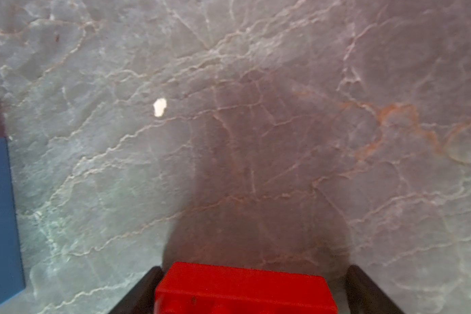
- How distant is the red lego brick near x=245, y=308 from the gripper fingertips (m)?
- 0.021 m
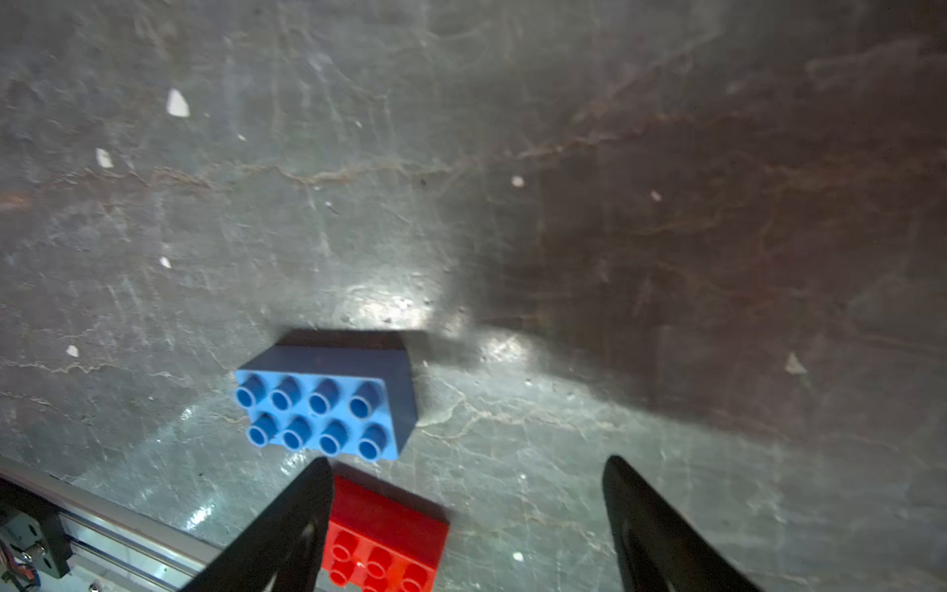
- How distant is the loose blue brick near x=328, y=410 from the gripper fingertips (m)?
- 0.053 m
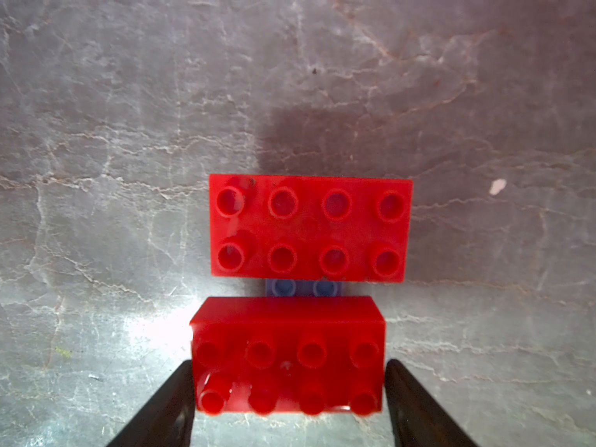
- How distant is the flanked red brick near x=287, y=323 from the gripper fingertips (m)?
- 0.023 m
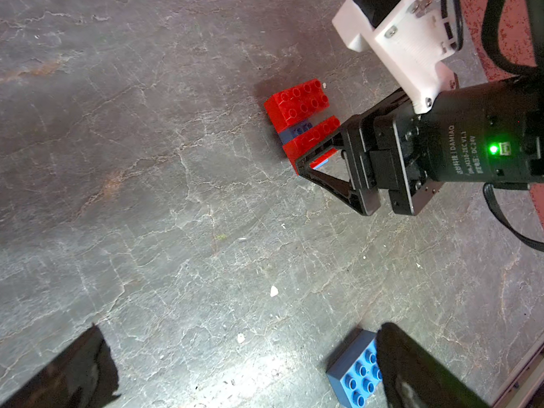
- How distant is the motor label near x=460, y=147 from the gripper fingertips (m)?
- 0.170 m
